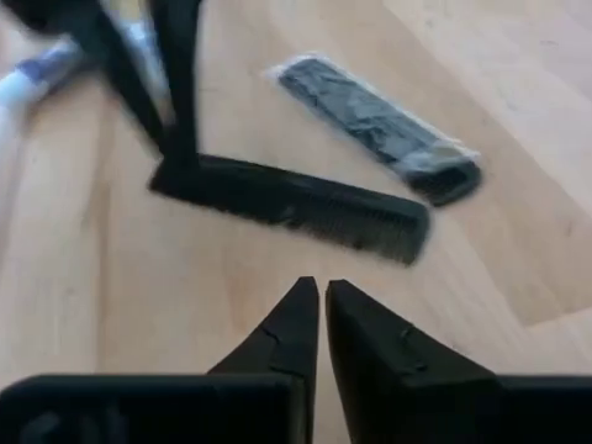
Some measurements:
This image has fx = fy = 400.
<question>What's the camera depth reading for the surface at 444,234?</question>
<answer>16 cm</answer>
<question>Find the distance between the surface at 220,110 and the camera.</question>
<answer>22 cm</answer>
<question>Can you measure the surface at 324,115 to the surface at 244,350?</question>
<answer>17 cm</answer>
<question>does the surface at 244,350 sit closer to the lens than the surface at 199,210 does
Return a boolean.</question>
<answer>True</answer>
